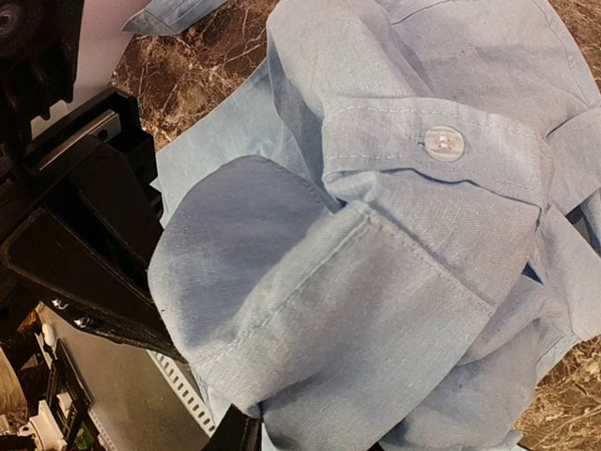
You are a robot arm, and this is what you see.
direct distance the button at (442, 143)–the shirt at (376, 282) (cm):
4.3
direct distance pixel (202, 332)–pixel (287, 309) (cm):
2.1
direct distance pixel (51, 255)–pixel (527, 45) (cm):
29.0
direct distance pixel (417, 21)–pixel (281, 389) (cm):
26.2
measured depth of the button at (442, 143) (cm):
7.9
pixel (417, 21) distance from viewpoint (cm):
20.5
